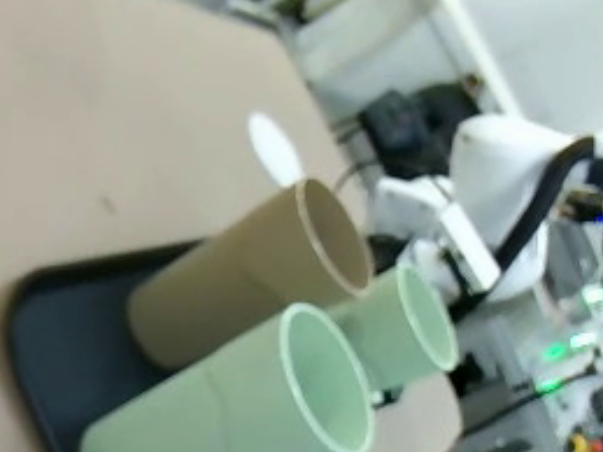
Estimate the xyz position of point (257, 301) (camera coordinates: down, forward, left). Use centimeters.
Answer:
(4.7, 53.3, 2.8)

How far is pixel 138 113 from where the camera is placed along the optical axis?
0.74m

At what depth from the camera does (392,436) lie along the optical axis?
0.88 meters

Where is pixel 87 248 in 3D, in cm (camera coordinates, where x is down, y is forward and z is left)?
(1.4, 58.7, 15.1)

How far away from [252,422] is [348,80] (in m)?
3.72

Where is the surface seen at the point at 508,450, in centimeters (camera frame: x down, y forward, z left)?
(72.0, 268.5, -69.7)

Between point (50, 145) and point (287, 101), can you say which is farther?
point (287, 101)

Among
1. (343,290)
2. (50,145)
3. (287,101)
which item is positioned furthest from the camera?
(287,101)

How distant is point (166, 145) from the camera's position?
0.76 metres

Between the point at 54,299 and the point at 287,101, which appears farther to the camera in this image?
the point at 287,101

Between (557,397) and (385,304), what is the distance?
5.821ft

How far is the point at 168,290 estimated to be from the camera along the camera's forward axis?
0.57 m

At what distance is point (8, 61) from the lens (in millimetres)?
609

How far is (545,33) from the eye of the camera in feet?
15.46

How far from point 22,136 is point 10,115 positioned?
1.8 cm

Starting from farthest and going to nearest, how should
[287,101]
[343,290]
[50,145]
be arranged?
1. [287,101]
2. [50,145]
3. [343,290]

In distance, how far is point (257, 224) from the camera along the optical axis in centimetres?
53.4

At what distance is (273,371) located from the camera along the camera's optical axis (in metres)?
0.41

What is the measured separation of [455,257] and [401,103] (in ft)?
9.50

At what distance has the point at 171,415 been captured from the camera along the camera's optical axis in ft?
1.45

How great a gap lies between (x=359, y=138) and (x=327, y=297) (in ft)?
11.01

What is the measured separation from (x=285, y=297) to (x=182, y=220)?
0.22 meters
